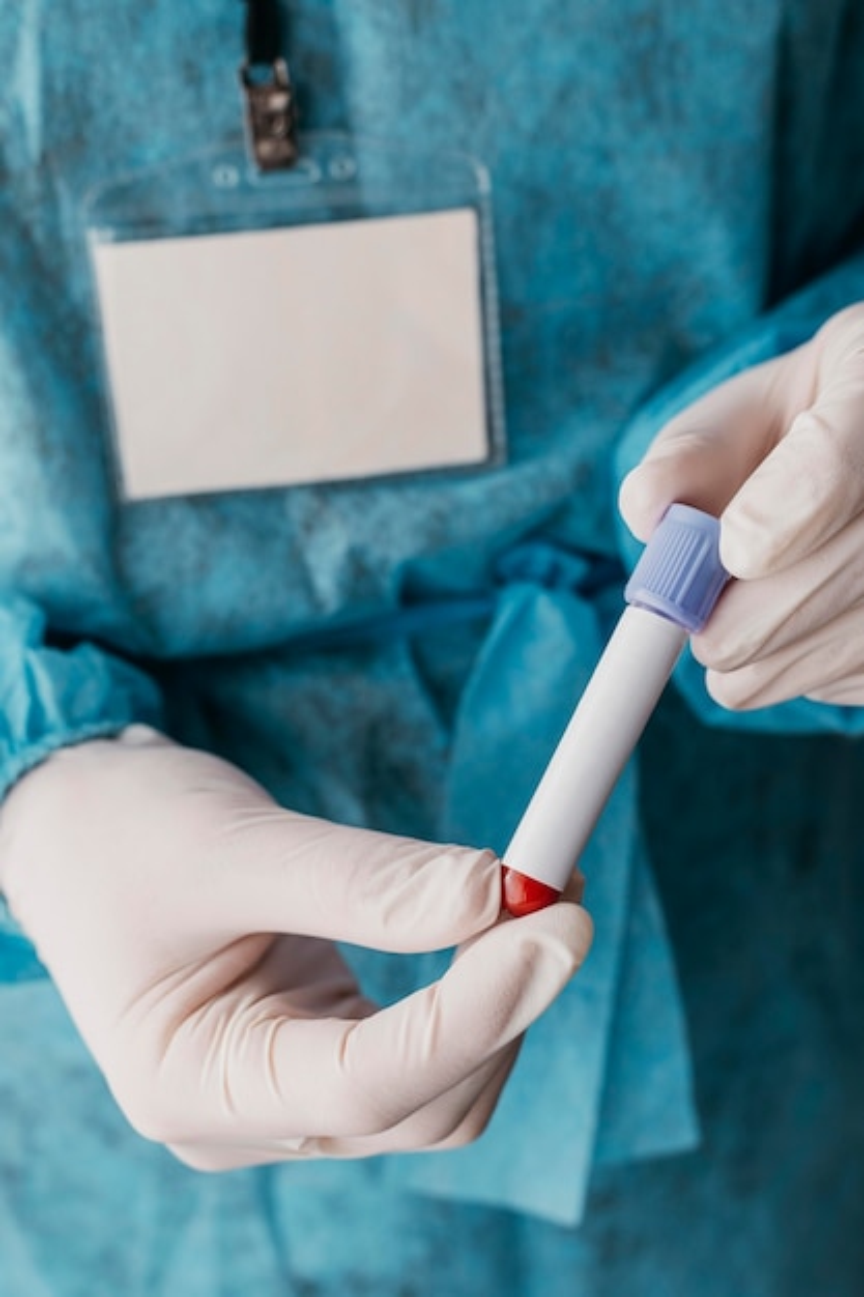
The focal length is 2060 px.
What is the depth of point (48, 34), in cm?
45.9
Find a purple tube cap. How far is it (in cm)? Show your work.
Pixel: (680, 568)
Endpoints: (670, 620), (693, 508)
Span in the image = √((693 - 670)² + (620 - 508)²) = 114 px
Actual span ≈ 2.3 cm
Depth = focal length · actual span / span in the image = 2060 · 2.3 / 114 = 41.6 cm
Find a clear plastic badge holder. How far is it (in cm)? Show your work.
Pixel: (299, 318)
Endpoints: (104, 334), (494, 301)
Span in the image = √((494 - 104)² + (334 - 301)²) = 391 px
Actual span ≈ 9.3 cm
Depth = focal length · actual span / span in the image = 2060 · 9.3 / 391 = 49.0 cm
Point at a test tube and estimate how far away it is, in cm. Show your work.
Pixel: (616, 707)
Endpoints: (516, 914), (707, 516)
Span in the image = √((707 - 516)² + (914 - 516)²) = 441 px
Actual span ≈ 8.6 cm
Depth = focal length · actual span / span in the image = 2060 · 8.6 / 441 = 40.2 cm
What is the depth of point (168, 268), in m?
0.480
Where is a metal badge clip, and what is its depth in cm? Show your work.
Pixel: (270, 114)
Endpoints: (266, 65), (276, 170)
Span in the image = √((276 - 266)² + (170 - 65)²) = 105 px
Actual span ≈ 2.4 cm
Depth = focal length · actual span / span in the image = 2060 · 2.4 / 105 = 47.1 cm
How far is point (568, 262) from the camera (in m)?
0.499
